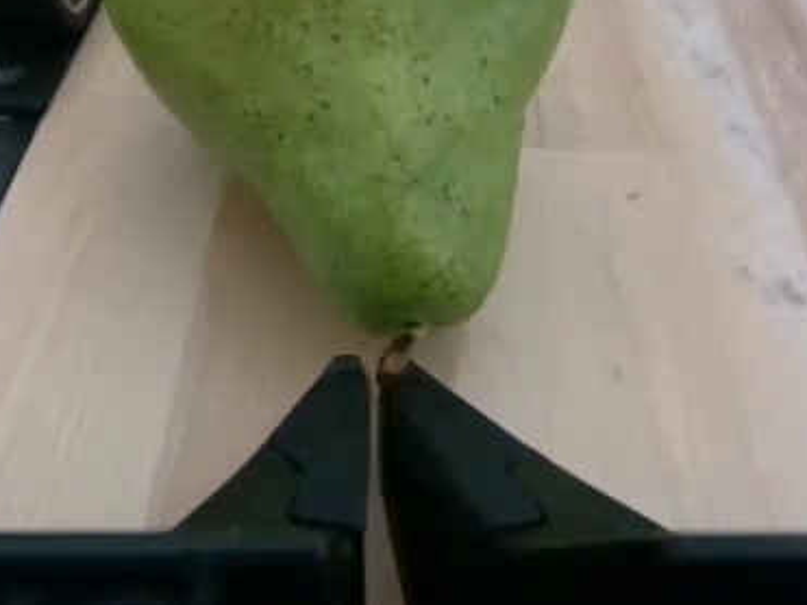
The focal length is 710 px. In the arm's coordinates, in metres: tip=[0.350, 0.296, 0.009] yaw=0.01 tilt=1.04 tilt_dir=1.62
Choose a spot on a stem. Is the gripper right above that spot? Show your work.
Stem: pixel (396, 342)
Spot straight below the gripper: (368, 385)
Gap right in the picture ≈ 0.004 m
Gap up in the picture ≈ 0.003 m
Picture right, in the arm's axes = (cos(yaw), sin(yaw)) = (cos(0.01), sin(0.01)) = (1.000, 0.010)
Picture up, in the arm's axes = (-sin(yaw), cos(yaw)) = (-0.010, 1.000)
Move = gap right × picture right + gap up × picture up = 0.004 × (1.000, 0.010) + 0.003 × (-0.010, 1.000) = (0.004, 0.003) m
Target = tip + move = (0.350, 0.296) + (0.004, 0.003) = (0.354, 0.299) m
Distance to move = √(0.004² + 0.003²) = 0.005 m
Lined up (within 0.02 m)? 0.005 < 0.02, so yes
